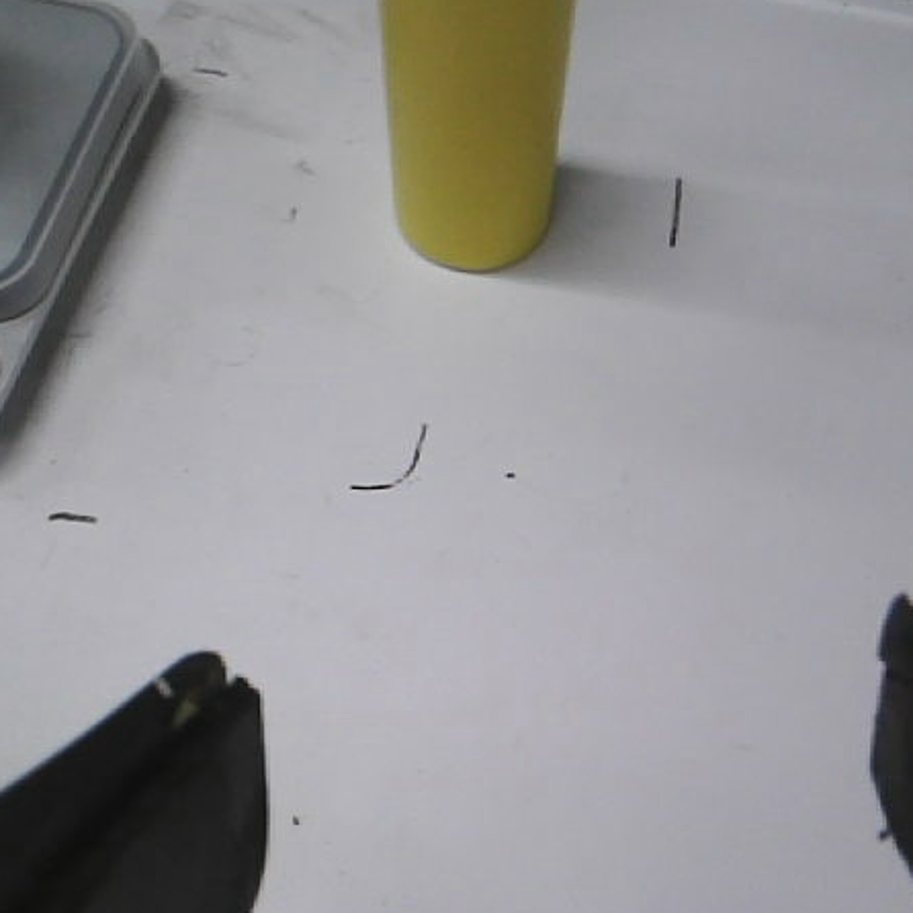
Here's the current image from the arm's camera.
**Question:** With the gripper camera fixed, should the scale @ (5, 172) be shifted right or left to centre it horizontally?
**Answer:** right

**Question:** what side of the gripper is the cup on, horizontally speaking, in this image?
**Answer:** left

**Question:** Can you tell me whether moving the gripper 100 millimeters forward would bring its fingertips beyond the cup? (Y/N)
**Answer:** N.

